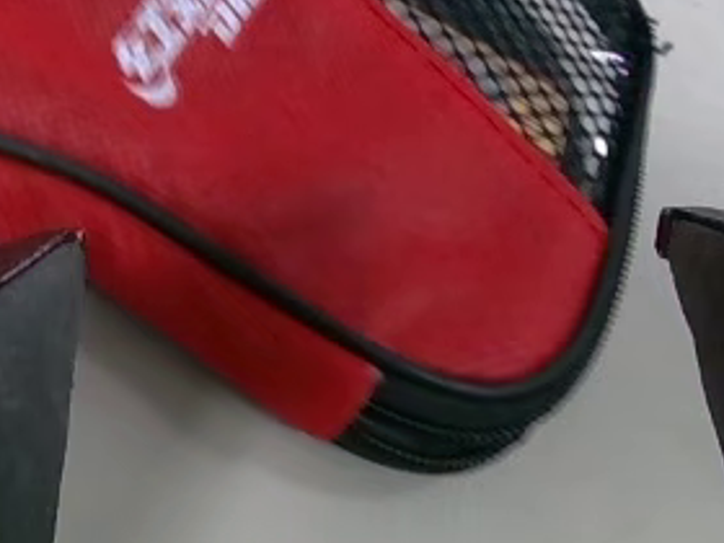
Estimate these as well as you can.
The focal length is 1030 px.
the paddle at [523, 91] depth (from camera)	18 cm.
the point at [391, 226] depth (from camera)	15 cm.
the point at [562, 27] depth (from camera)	19 cm.
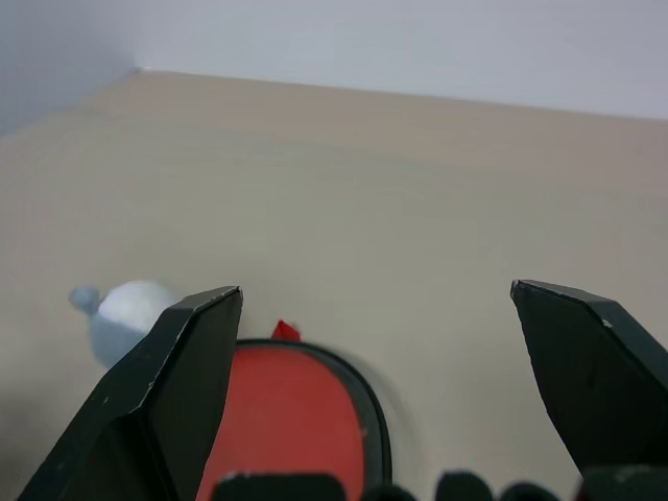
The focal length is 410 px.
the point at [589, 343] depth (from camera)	7 cm.
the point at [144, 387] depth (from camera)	6 cm.
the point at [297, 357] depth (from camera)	28 cm.
